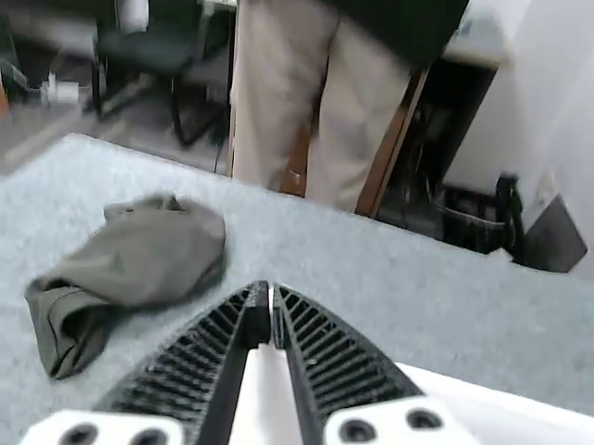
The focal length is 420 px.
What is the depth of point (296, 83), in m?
0.748
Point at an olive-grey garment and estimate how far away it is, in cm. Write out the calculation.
Pixel: (158, 247)
Opposite edges: (34, 330), (207, 208)
Apparent size = √((207 - 34)² + (330 - 208)²) = 212 px
Physical size ≈ 22.1 cm
Depth = focal length × physical size / apparent size = 420 × 22.1 / 212 = 43.8 cm
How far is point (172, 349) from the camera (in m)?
0.097
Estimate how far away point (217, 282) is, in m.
0.491
